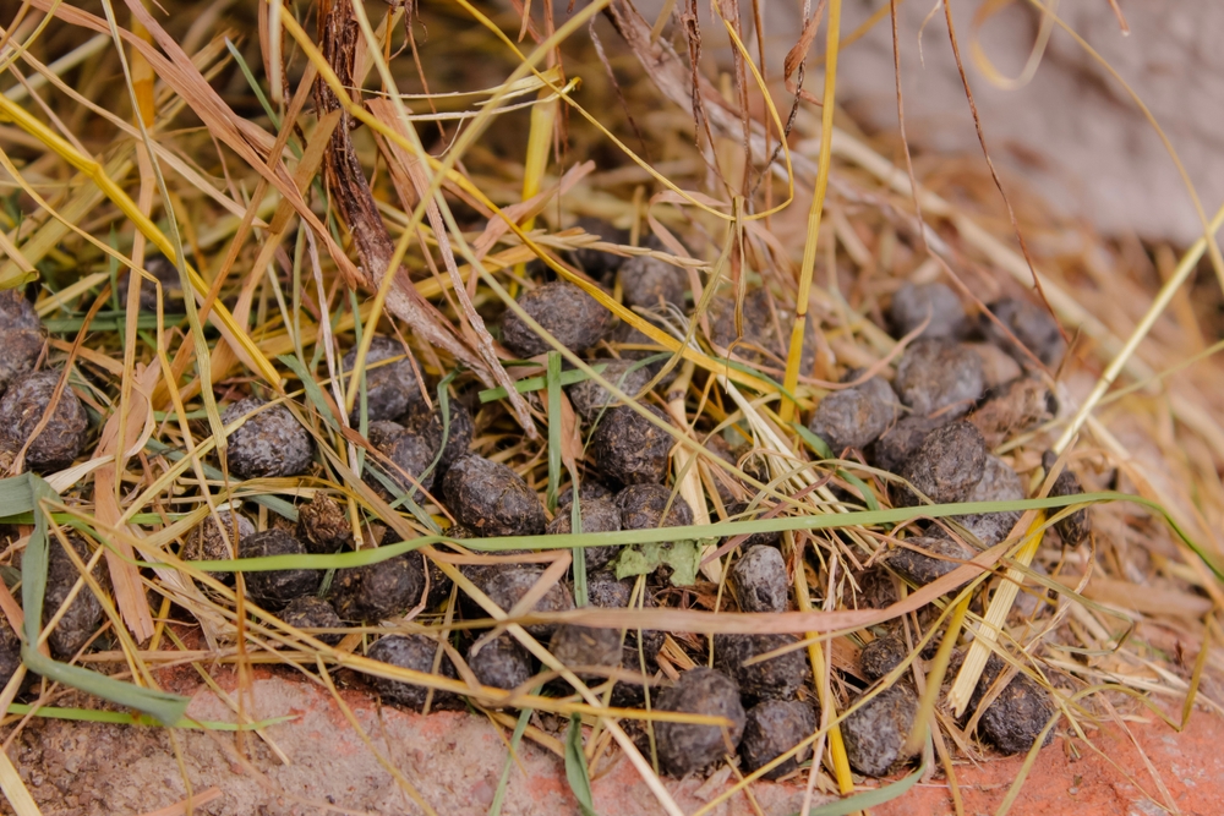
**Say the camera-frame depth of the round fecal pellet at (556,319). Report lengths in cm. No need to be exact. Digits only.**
12

